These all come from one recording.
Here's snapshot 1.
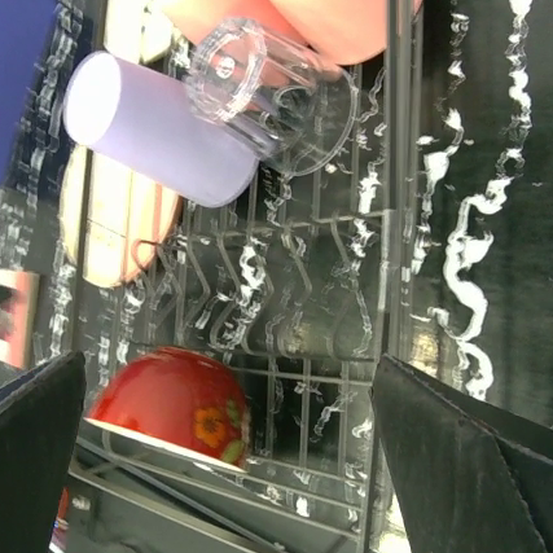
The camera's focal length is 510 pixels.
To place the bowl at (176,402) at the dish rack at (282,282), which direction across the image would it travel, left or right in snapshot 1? right
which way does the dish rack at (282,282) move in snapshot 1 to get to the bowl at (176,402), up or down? down
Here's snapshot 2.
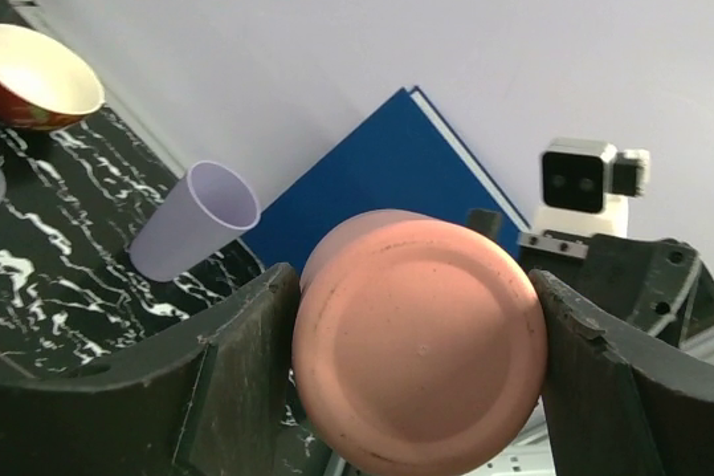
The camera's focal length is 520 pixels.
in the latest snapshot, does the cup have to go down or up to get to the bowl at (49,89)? up
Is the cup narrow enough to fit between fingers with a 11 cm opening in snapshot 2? yes
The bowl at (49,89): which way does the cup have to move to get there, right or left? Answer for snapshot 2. left
